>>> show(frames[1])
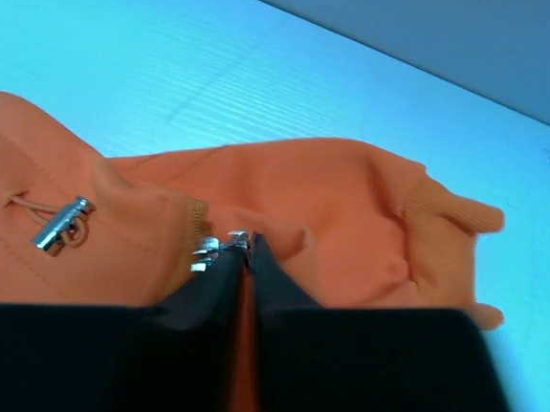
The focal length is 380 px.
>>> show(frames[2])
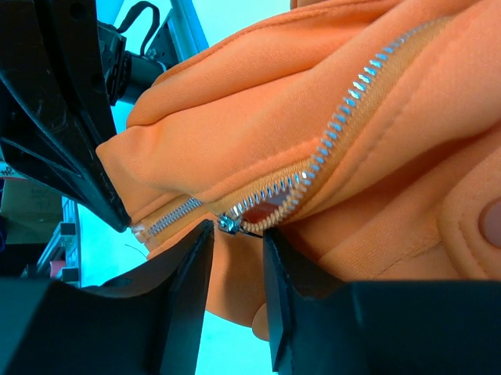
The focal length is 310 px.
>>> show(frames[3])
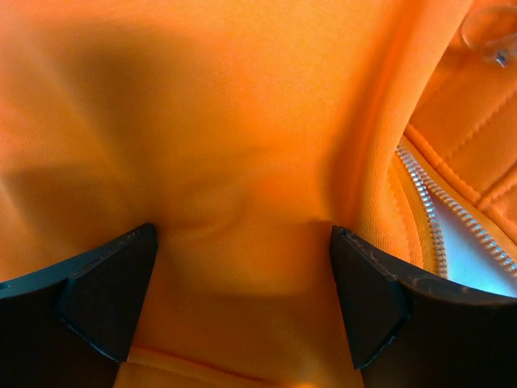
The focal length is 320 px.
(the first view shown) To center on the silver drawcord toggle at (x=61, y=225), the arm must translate left.
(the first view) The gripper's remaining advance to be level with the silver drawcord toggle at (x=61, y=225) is 21 millimeters.
